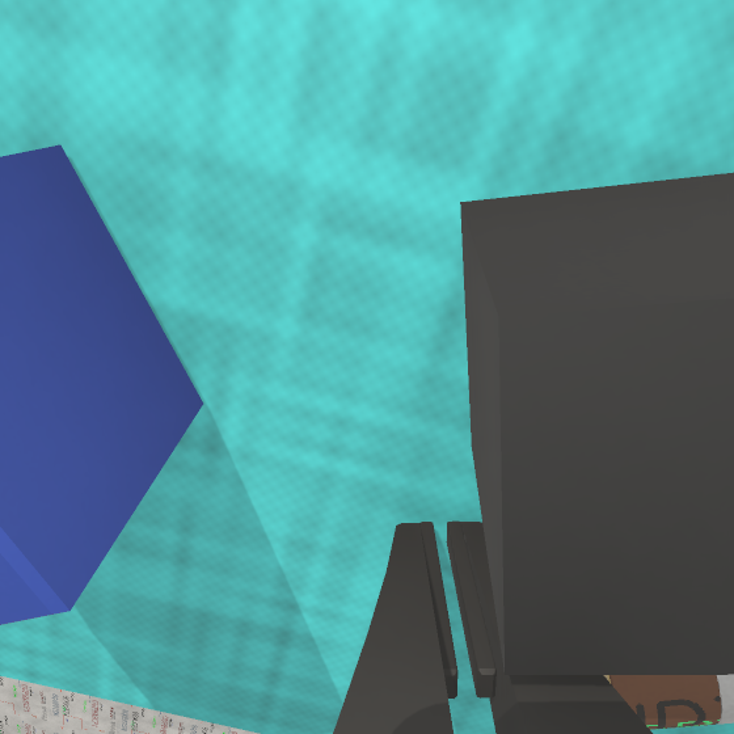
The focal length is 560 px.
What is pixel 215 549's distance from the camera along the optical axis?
108 mm

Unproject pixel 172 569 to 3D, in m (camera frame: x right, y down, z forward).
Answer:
(-0.039, 0.040, 0.111)

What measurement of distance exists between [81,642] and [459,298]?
11.3cm

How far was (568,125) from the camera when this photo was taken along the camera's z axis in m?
0.07

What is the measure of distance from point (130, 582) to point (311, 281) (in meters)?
0.08

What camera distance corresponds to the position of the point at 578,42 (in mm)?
65

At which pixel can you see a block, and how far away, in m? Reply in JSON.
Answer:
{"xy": [606, 424], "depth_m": 0.043}

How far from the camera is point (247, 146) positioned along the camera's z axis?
0.239ft

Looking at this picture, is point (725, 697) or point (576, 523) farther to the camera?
point (725, 697)

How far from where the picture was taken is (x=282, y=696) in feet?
0.42

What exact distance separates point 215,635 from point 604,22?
0.13m

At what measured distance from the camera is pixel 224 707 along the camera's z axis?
0.431 feet

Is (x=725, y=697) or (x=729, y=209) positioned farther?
(x=725, y=697)

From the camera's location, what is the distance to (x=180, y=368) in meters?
0.09

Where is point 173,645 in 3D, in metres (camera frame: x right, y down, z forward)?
(-0.042, 0.061, 0.122)

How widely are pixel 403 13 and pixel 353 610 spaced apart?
0.10 meters

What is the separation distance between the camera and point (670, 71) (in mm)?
65
